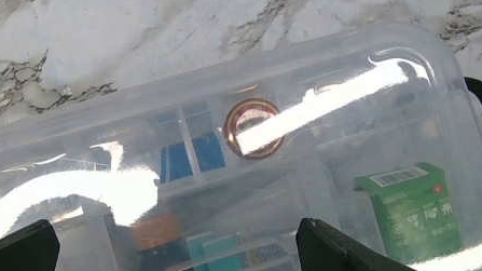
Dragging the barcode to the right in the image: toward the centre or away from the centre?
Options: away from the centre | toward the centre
away from the centre

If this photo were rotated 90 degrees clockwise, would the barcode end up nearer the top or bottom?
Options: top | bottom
bottom

